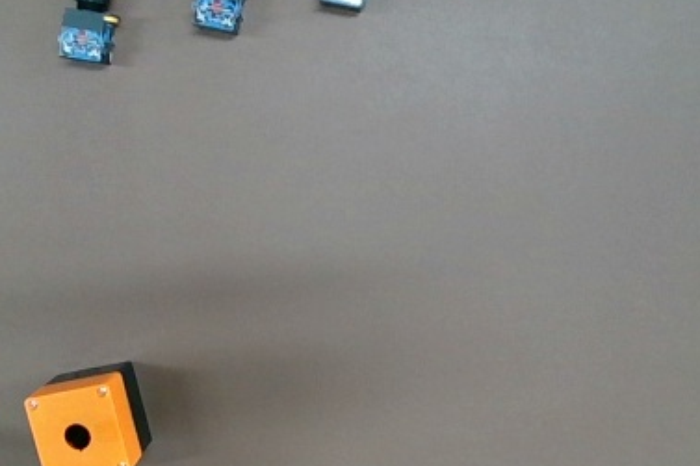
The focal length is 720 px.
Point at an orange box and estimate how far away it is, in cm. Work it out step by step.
Location: (88, 418)
Endpoints: (35, 439), (143, 412)
Span in pixels = sqrt((143 - 35)**2 + (439 - 412)**2) = 111 px
Real span ~ 8.8 cm
Depth = focal length * real span / span in pixels = 720 * 8.8 / 111 = 57.1 cm
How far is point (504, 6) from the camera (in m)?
0.581
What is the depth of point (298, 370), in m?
0.629
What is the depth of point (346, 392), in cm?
63.1
